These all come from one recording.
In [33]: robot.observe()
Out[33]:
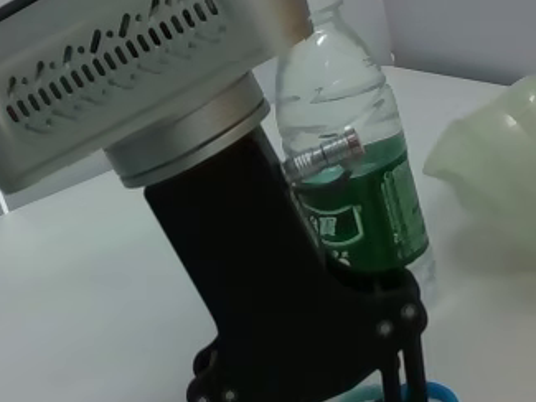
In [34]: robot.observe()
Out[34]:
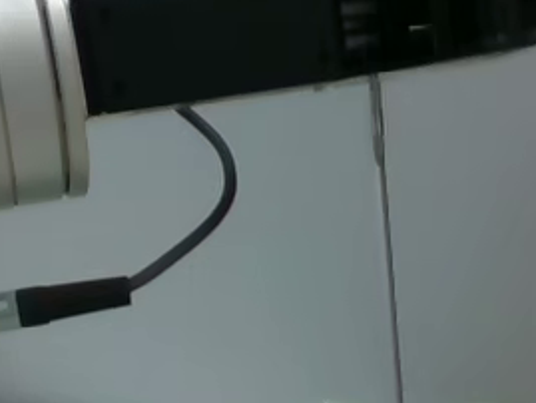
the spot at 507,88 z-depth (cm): 49.7
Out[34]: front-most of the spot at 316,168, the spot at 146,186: spot at 316,168
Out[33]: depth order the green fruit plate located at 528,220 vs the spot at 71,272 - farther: spot at 71,272
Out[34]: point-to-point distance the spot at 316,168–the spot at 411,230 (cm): 6.4
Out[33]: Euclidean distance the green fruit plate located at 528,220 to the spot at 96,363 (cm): 24.7
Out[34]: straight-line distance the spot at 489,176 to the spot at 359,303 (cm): 10.1
